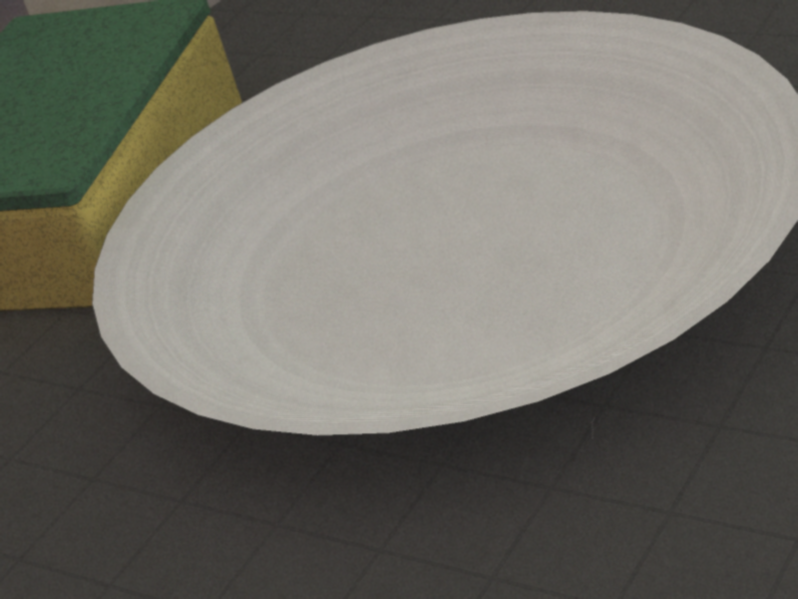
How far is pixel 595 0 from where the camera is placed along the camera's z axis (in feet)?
1.786

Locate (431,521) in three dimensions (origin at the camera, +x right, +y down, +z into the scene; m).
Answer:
(0.007, 0.048, 0.365)

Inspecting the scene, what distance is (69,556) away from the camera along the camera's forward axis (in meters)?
0.386

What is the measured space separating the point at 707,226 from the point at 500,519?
3.86 inches

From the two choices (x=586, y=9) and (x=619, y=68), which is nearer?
(x=619, y=68)

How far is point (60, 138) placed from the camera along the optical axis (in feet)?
1.534

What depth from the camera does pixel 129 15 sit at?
52.5 centimetres

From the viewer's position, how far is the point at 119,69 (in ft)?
1.622

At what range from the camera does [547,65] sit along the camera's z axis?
1.587ft

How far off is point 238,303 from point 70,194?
53mm

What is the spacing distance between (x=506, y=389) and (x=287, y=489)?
0.183ft

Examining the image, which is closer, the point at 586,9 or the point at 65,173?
the point at 65,173

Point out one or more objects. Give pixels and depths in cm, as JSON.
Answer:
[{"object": "plate", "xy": [452, 224], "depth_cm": 45.1}]

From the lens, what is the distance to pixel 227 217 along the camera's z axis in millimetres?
466

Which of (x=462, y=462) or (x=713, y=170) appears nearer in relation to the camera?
(x=462, y=462)

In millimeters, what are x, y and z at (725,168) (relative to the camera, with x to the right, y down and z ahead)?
(82, -33, 425)

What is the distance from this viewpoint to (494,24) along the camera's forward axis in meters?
0.495

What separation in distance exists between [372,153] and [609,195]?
76 mm
